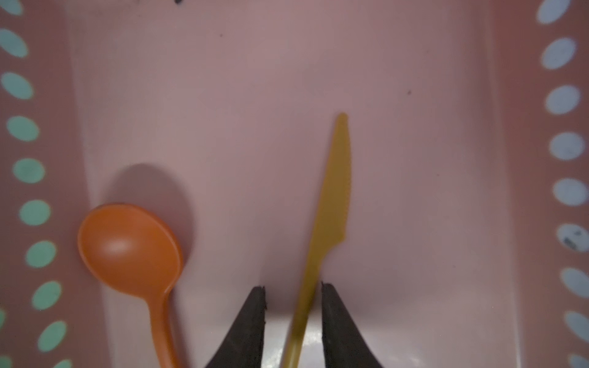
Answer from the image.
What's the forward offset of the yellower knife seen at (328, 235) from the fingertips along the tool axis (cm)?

0.9

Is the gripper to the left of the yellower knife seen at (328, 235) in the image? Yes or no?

yes

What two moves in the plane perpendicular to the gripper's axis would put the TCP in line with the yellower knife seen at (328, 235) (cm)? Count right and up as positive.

1.8, 2.6

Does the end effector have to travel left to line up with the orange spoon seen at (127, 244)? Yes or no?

yes

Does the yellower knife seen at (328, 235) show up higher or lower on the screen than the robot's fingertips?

higher

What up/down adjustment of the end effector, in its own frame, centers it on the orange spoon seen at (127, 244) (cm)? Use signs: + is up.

2.4

